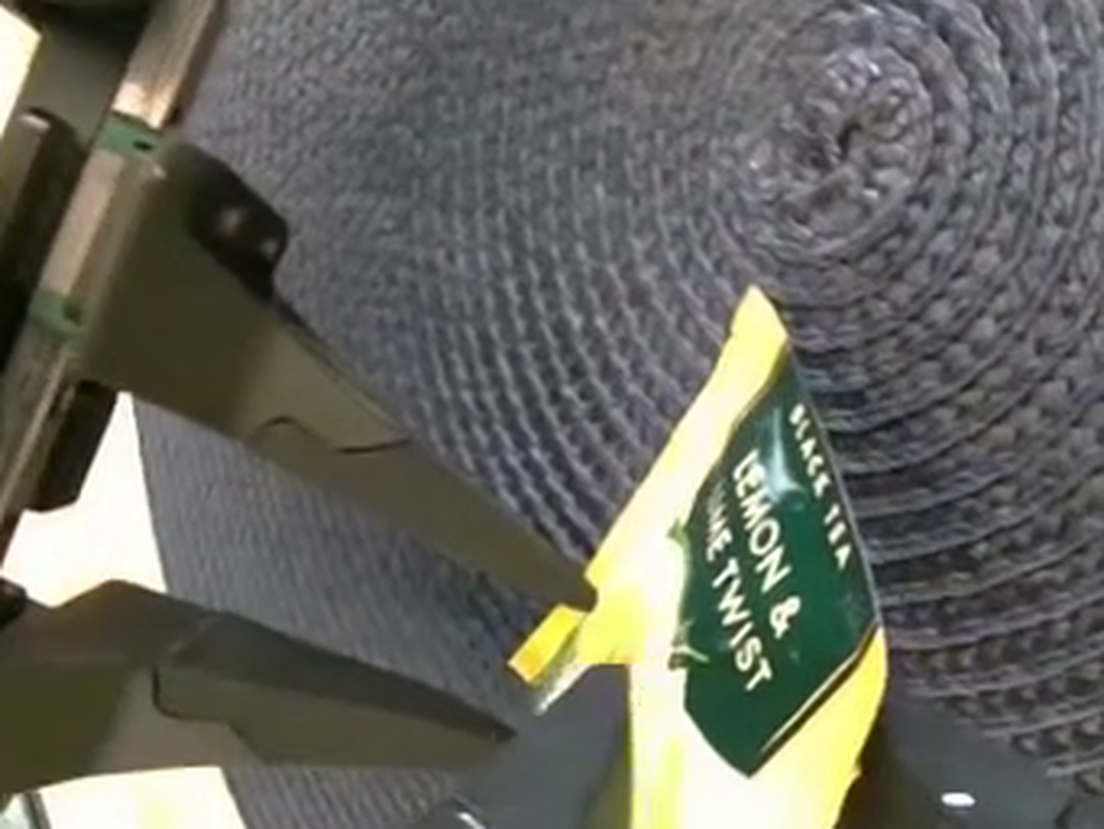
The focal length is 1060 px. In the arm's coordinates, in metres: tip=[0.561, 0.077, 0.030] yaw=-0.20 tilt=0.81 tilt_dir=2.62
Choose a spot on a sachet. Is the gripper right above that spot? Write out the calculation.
Sachet: pixel (749, 613)
Going straight down, the gripper lands at: (744, 719)
Error right in the image ≈ 0.002 m
Error up in the image ≈ 0.012 m
Image right, in the arm's axes = (cos(yaw), sin(yaw)) = (cos(-0.20), sin(-0.20)) = (0.980, -0.199)
Image up, in the arm's axes = (-sin(yaw), cos(yaw)) = (0.199, 0.980)
Move = error right × image right + error up × image up = 0.002 × (0.980, -0.199) + 0.012 × (0.199, 0.980) = (0.004, 0.011) m
New position = tip + move = (0.561, 0.077) + (0.004, 0.011) = (0.565, 0.088) m
Distance to move = √(0.004² + 0.011²) = 0.012 m
Lined up (within 0.02 m)? 0.012 < 0.02, so yes
